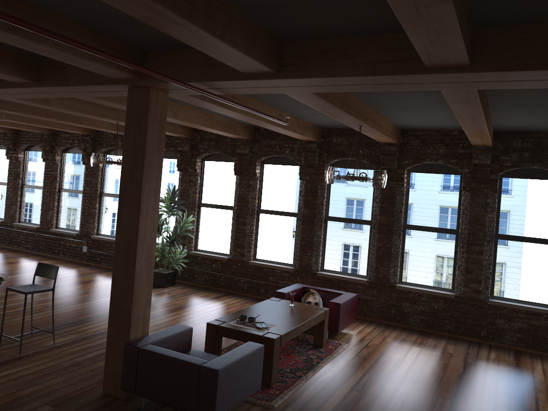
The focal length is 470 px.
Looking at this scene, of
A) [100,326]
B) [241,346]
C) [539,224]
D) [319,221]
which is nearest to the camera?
[241,346]

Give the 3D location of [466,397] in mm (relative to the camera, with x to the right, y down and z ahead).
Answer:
(2187, 2424, 5375)

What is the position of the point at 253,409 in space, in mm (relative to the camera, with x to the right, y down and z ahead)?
(-203, 2223, 4661)

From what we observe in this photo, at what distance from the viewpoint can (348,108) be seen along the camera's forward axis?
5567 millimetres

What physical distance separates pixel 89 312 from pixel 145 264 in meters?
3.36

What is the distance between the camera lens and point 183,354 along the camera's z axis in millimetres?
4350

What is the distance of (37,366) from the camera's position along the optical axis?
5.25 metres

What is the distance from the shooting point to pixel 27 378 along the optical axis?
494cm

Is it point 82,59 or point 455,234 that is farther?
point 455,234

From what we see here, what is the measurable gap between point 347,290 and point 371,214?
1.46 m

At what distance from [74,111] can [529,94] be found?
6296 mm

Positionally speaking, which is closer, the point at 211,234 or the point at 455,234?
the point at 455,234

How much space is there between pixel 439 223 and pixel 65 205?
9156 millimetres

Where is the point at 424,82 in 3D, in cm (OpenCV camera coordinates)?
(115, -77, 361)

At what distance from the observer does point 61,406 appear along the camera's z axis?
4.41 m

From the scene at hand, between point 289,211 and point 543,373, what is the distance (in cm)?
491

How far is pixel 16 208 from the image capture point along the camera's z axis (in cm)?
1288

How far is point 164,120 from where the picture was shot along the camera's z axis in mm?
4892

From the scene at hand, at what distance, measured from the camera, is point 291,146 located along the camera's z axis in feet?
30.1

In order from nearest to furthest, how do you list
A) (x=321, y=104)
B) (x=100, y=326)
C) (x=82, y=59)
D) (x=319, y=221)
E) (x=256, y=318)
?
(x=82, y=59) → (x=321, y=104) → (x=256, y=318) → (x=100, y=326) → (x=319, y=221)

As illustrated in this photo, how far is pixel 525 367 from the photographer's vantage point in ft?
21.4

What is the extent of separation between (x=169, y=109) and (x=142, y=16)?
450 centimetres

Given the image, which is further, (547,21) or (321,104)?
(321,104)
